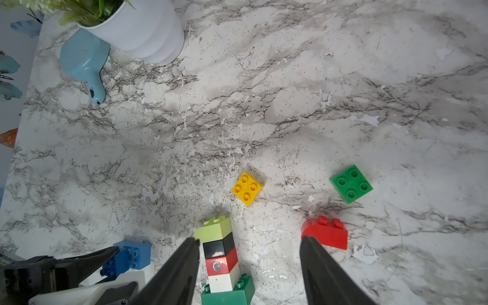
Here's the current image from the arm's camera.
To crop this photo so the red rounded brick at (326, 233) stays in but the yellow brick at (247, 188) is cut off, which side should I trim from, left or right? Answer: left
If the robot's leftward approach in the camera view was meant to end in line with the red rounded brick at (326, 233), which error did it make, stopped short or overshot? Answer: overshot
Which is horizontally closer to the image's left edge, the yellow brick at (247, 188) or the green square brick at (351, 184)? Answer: the yellow brick
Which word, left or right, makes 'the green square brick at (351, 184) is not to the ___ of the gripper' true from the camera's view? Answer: left
